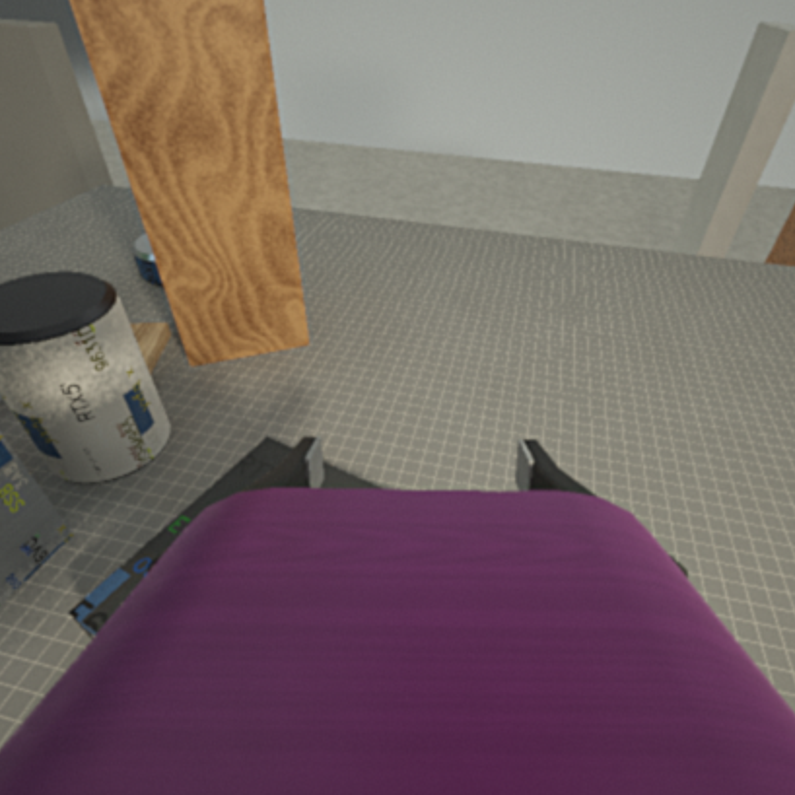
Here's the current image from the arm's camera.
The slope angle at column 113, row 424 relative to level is 90 degrees.
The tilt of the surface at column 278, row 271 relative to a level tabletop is 90 degrees.
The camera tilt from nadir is 51 degrees.
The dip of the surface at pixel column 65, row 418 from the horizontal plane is 90 degrees.
